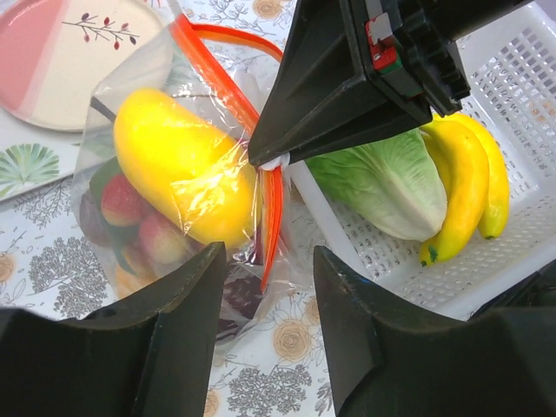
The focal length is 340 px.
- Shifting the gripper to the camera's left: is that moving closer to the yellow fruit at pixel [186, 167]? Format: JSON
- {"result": "yes"}
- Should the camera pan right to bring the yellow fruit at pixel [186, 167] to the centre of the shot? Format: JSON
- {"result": "no"}
